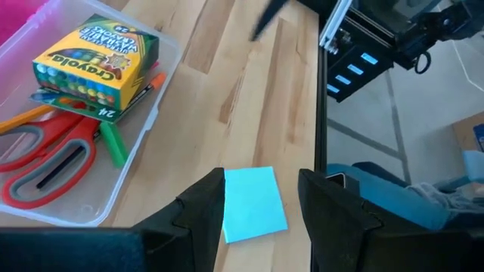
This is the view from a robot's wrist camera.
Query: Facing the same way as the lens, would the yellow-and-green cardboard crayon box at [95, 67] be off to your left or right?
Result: left
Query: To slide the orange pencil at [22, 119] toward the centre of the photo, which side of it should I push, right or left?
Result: left
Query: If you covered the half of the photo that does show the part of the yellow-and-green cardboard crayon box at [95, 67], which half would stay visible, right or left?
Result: right
